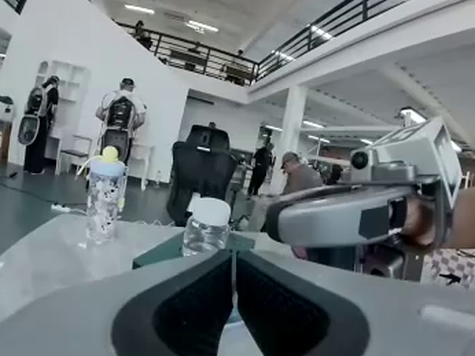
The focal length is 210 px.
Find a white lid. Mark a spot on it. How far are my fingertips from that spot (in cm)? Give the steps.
Where the fingertips would meet: pixel (247, 244), depth ≈ 11.0 cm
White lid: pixel (210, 210), depth ≈ 33.6 cm
Ahead = object depth - fingertip depth = 33.6 - 11.0 = 22.6 cm
Right of the fingertips ≈ -4.6 cm
Down from the fingertips ≈ 5.0 cm
Straight-line distance = √(ahead² + right² + down²) = √(22.6² + (-4.6)² + 5.0²) = 23.6 cm
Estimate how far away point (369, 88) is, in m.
3.329
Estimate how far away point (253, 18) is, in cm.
601.6
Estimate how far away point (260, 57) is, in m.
6.287
